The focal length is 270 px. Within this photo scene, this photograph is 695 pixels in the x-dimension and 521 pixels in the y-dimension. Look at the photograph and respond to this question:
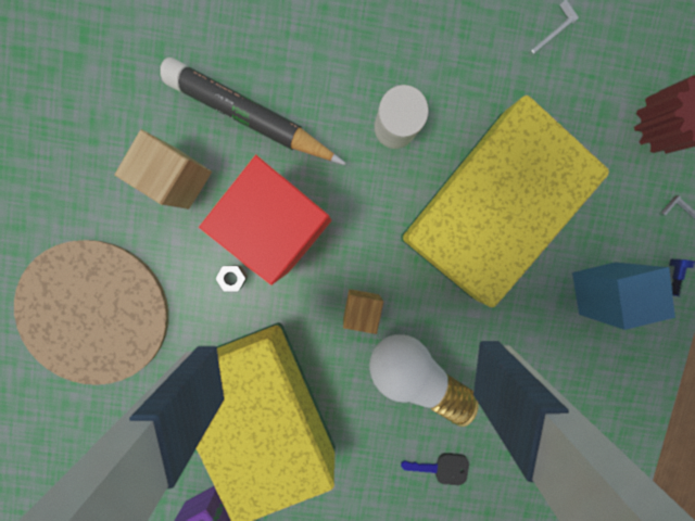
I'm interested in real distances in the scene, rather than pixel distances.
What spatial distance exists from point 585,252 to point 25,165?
394mm

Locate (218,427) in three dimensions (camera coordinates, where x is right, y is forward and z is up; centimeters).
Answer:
(-7.9, 16.6, -10.2)

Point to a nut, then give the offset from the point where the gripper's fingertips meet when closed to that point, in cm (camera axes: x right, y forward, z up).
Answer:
(227, 282), offset (-8.4, 7.5, 3.1)

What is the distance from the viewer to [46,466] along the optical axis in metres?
0.202

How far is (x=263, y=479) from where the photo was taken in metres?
0.170

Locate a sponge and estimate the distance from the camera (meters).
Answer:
(266, 429), 0.167 meters

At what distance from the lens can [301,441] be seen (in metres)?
0.168

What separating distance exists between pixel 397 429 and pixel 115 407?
0.210 meters

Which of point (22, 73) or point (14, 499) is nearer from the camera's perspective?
point (22, 73)

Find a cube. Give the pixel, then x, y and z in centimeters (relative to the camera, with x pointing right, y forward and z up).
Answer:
(265, 221), at (-4.3, 14.1, 2.0)

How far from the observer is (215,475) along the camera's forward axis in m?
0.169

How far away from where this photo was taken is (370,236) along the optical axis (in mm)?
192

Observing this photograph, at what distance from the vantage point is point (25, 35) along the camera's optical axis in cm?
17.5

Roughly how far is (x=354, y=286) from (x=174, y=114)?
0.552 ft

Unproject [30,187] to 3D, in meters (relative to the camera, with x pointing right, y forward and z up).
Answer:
(-0.214, 0.183, 0.050)

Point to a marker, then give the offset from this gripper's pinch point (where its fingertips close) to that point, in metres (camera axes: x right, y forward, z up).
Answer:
(241, 109), offset (-0.066, 0.054, 0.140)

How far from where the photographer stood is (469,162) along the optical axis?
0.542ft

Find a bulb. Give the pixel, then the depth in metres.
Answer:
(420, 380), 0.161 metres

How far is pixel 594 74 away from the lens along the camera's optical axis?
0.185 m

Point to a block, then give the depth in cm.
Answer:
(363, 312), 17.4 cm

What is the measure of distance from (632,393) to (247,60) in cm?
37.1

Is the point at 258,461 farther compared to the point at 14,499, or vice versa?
the point at 14,499
